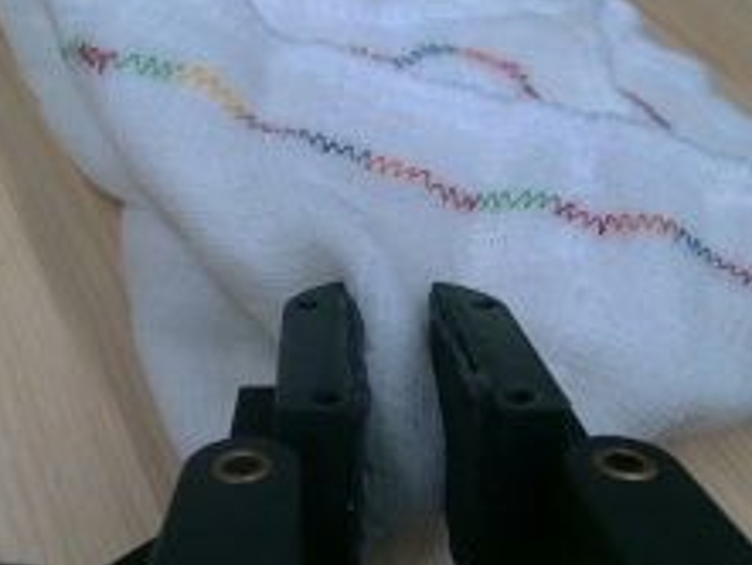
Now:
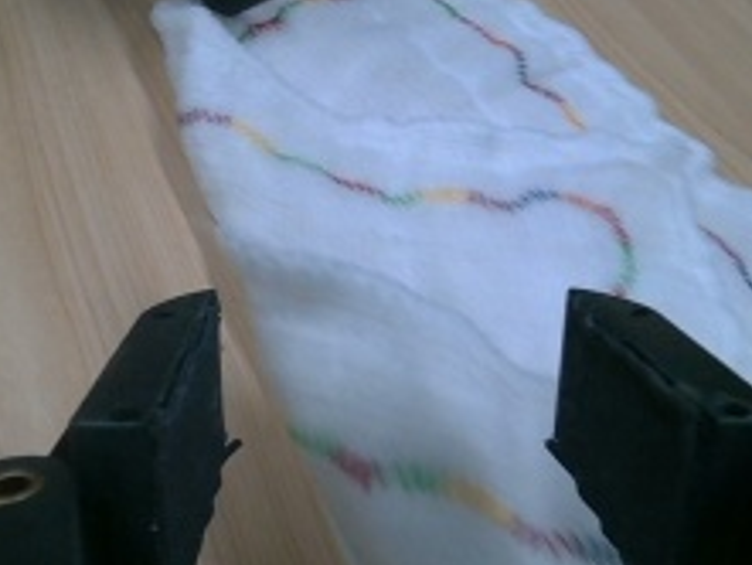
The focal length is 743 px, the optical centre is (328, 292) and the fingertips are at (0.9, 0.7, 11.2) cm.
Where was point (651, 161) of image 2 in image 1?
[563, 14]
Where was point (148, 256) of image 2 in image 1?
out of view
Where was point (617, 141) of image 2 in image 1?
out of view
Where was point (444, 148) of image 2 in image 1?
out of view
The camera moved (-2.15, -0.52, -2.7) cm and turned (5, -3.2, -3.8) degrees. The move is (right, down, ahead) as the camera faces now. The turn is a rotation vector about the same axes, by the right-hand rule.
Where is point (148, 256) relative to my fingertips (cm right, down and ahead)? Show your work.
In image 1: out of view, so can't triangulate
Depth by eye ≈ 17.7 cm
Right of the camera = (x - centre x) · depth / focal length = (148 - 328) · 17.7 / 743 = -4.3 cm
Down from the camera = (y - centre y) · depth / focal length = (256 - 292) · 17.7 / 743 = -0.9 cm
From the fingertips = (right, down, depth) - fingertips = (-4.3, -0.9, 17.7) - (0.9, 0.7, 11.2) = (-5.2, -1.6, 6.5) cm
Would the fingertips close on that exact spot? no
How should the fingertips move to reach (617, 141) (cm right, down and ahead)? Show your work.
In image 1: out of view, so can't triangulate
Depth by eye ≈ 21.8 cm
Right of the camera = (x - centre x) · depth / focal length = (617 - 328) · 21.8 / 743 = 8.5 cm
Down from the camera = (y - centre y) · depth / focal length = (141 - 292) · 21.8 / 743 = -4.4 cm
From the fingertips = (right, down, depth) - fingertips = (8.5, -4.4, 21.8) - (0.9, 0.7, 11.2) = (7.6, -5.1, 10.6) cm
Would the fingertips close on that exact spot? no
